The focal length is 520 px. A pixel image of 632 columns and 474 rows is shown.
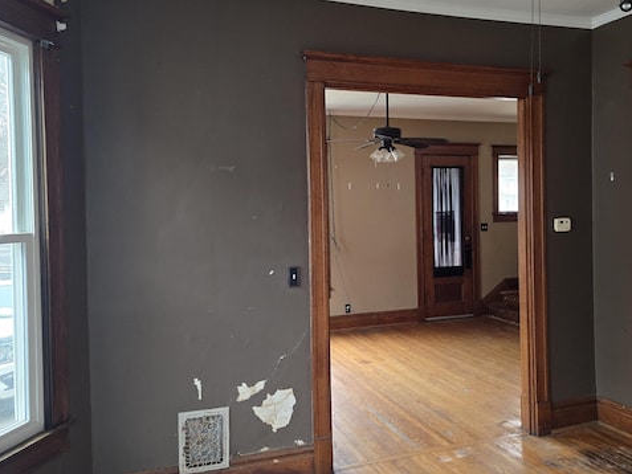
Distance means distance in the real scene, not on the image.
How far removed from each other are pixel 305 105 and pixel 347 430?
2.24 m

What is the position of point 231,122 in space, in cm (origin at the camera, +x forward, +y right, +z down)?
(291, -46, -63)

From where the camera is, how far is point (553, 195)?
3.54 metres

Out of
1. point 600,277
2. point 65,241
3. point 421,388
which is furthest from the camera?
point 421,388

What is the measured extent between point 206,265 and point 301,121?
38.6 inches

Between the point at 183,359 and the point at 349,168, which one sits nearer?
the point at 183,359

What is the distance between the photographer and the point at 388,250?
731 centimetres

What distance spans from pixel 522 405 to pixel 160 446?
93.9 inches

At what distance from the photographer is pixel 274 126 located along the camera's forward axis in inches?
117

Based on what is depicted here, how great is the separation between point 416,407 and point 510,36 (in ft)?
9.28

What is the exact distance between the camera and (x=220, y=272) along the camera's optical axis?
291 centimetres

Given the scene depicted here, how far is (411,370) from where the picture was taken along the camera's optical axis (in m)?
5.17

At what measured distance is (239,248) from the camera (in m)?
2.93

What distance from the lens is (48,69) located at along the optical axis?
7.59 ft

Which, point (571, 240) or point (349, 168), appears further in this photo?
point (349, 168)

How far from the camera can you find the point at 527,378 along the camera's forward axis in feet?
11.6

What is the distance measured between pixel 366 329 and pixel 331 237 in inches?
52.9

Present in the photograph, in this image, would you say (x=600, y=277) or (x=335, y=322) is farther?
(x=335, y=322)

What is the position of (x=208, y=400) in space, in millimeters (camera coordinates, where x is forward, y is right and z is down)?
(2874, -580, 889)

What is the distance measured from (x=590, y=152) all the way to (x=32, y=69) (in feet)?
11.2

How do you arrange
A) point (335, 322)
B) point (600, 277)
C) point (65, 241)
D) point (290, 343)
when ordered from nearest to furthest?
point (65, 241) < point (290, 343) < point (600, 277) < point (335, 322)

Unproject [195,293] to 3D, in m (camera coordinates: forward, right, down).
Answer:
(2.87, -0.65, 0.31)

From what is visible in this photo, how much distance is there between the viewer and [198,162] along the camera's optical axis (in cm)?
287
